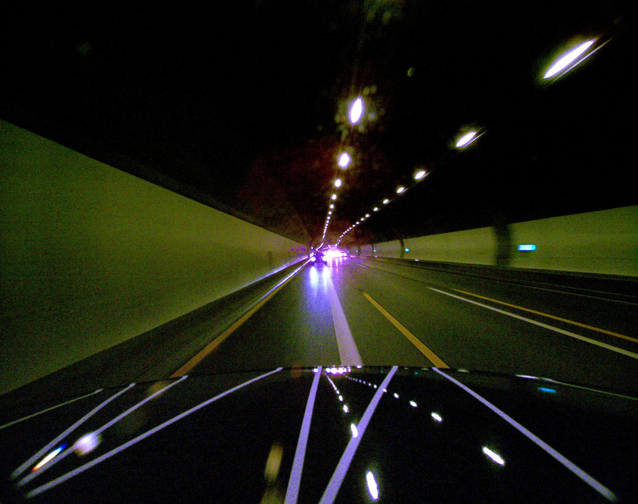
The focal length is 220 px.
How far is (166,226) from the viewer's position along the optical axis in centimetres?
533

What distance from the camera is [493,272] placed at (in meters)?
16.7

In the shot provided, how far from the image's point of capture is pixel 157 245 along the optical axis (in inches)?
201

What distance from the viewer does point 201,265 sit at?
6.88m

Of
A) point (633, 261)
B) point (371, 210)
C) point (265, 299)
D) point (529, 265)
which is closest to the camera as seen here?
point (265, 299)

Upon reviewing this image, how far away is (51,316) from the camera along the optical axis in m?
2.98

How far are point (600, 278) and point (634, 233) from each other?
7.36ft

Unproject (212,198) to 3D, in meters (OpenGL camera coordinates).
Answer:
(-3.35, 1.74, -6.94)

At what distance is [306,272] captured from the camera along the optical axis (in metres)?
18.1

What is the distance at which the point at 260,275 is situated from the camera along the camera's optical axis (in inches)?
498

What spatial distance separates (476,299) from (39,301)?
11.1 m

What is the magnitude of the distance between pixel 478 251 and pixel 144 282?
21.8 m

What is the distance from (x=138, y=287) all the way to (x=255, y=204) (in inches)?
267

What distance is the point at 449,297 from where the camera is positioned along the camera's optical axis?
8.87 m

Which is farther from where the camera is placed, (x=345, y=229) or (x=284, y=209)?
(x=345, y=229)

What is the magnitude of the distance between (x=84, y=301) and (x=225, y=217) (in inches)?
205

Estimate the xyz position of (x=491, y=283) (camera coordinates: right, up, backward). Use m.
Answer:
(7.62, -1.29, -9.96)

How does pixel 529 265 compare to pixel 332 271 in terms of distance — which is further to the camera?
pixel 332 271

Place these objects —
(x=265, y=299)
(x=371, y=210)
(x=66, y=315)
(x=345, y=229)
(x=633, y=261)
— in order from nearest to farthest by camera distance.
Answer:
(x=66, y=315), (x=265, y=299), (x=633, y=261), (x=371, y=210), (x=345, y=229)

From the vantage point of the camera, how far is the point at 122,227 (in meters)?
4.17

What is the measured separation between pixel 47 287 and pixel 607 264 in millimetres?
18182

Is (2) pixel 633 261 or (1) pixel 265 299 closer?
(1) pixel 265 299

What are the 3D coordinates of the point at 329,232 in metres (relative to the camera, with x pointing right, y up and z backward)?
(3.09, 6.89, -71.87)
